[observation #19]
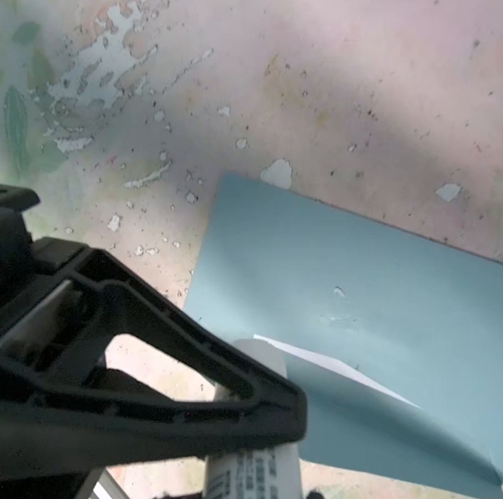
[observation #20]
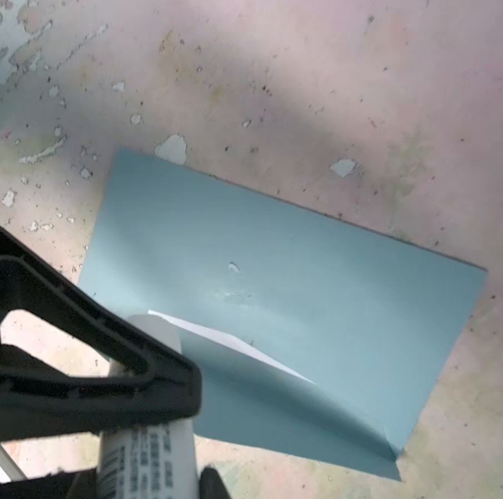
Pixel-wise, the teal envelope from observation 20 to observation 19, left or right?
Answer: Right.
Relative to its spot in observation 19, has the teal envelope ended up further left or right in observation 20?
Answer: Left.
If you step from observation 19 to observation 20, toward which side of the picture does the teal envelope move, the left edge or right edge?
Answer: Left edge.
